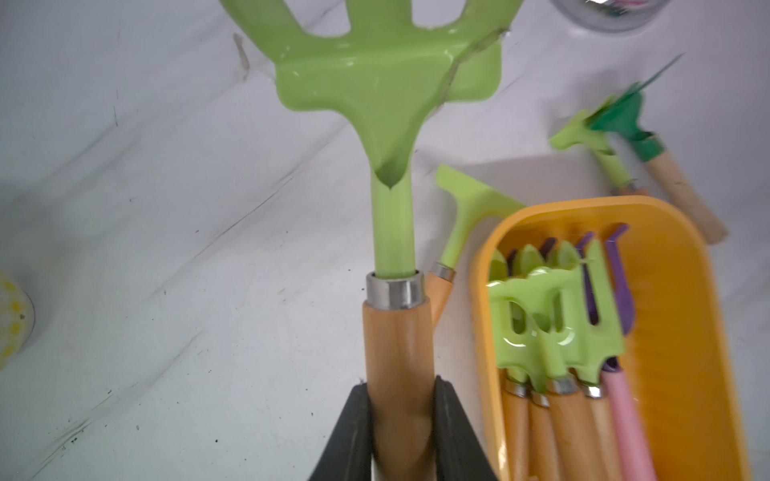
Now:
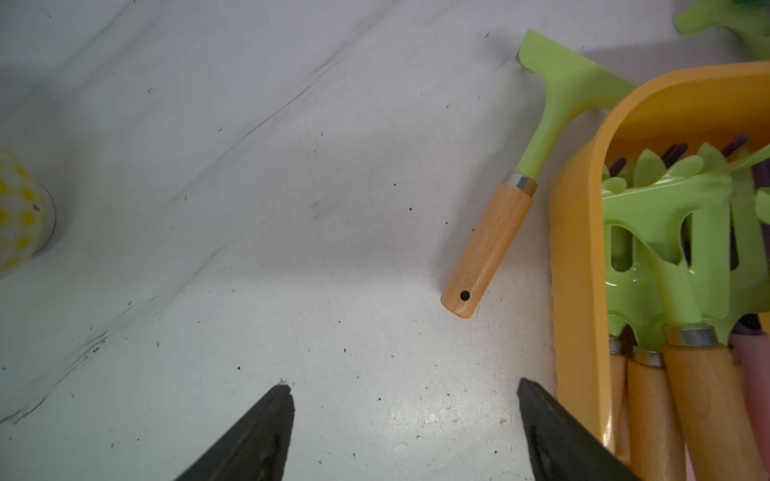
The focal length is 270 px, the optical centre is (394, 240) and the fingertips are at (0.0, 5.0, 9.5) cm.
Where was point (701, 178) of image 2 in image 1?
[559, 271]
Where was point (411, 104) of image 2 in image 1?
[360, 205]
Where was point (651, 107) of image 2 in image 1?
[527, 221]
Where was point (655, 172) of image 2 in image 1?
[535, 261]
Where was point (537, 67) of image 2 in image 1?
[449, 188]
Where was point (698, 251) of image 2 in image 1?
[567, 317]
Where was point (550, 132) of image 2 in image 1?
[461, 234]
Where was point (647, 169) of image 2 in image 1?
[530, 258]
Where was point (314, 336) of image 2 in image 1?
[285, 404]
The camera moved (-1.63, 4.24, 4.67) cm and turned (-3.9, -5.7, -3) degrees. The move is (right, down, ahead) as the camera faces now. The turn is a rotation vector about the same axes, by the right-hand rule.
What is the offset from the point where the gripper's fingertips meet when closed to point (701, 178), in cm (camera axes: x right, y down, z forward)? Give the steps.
Same point in image 1: (559, 271)
Lens distortion: small
With the camera's turn undone = (559, 271) rotated by (3.9, 5.7, 3) degrees = (596, 264)
Shift in x = 596 - 701 = -105 px
Pixels from centre = 596 - 394 = 202 px
Depth = (focal length × move right - pixels from centre × move ahead) / shift = (270 × (-1.63) - 202 × 4.67) / (-105) = (-440.1 - 943.34) / (-105) = -1383.44 / (-105) = 13.2 cm
Right of the camera ≈ 15.0 cm
Down from the camera ≈ -2.8 cm
Offset = (right, down, depth) - fingertips = (15.0, -2.8, 13.2) - (0.0, 5.0, 9.5) = (15.0, -7.8, 3.7) cm
If I closed now, would that point be between the fingertips? no
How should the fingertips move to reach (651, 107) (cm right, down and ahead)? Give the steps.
Same point in image 1: (527, 221)
Lens distortion: small
With the camera's turn undone = (527, 221) rotated by (3.9, 5.7, 3) degrees = (565, 209)
Shift in y = 209 - 107 = 102 px
Pixels from centre = 209 - 240 = -31 px
Depth = (focal length × move down - pixels from centre × move ahead) / shift = (270 × 4.24 - (-31) × 4.67) / 102 = (1144.8 - (-144.77)) / 102 = 1289.57 / 102 = 12.6 cm
Right of the camera ≈ 12.0 cm
Down from the camera ≈ -5.8 cm
Offset = (right, down, depth) - fingertips = (12.0, -5.8, 12.6) - (0.0, 5.0, 9.5) = (12.0, -10.8, 3.1) cm
If I closed now, would that point be between the fingertips? no
